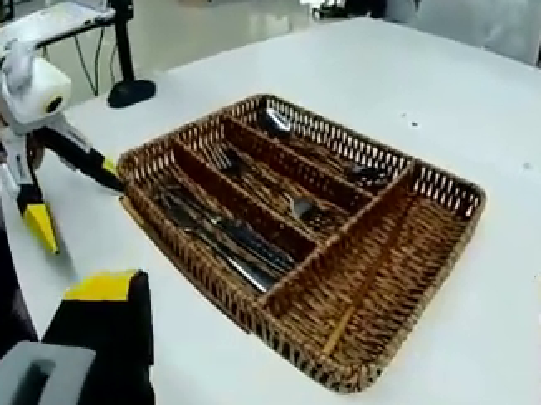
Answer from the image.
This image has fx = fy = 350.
1. Which has the lower depth value, the brown wicker cutlery basket at <447, 198> or pixel <234, 7>?
a. pixel <234, 7>
b. the brown wicker cutlery basket at <447, 198>
b
2. How far away does pixel <367, 39> sit from the point where this was shot?
a. 48.9 centimeters
b. 87.4 centimeters
b
3. What distance is pixel <530, 15> from the camera at?
a. 75.1 centimeters
b. 35.3 centimeters
c. 16.6 centimeters
a
